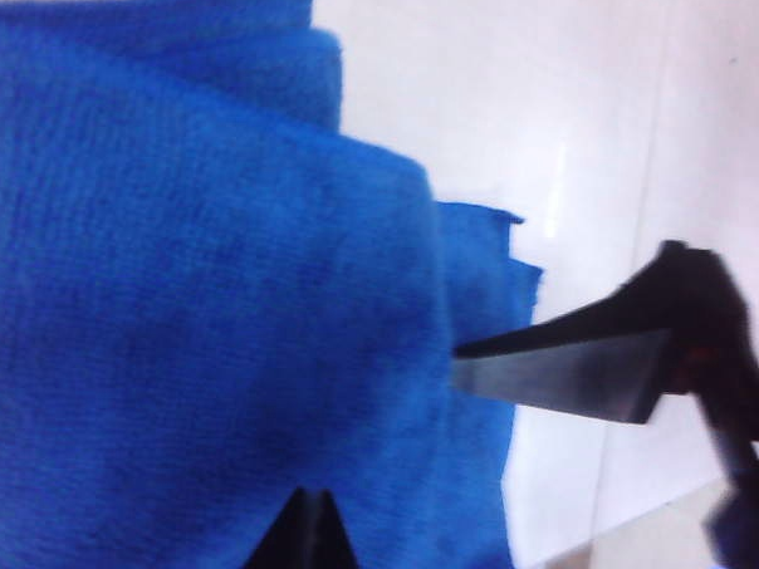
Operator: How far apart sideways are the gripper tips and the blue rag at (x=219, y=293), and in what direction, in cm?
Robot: left by 2.6 centimeters
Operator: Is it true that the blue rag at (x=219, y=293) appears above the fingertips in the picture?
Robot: yes
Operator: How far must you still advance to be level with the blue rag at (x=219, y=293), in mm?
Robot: ~49 millimeters
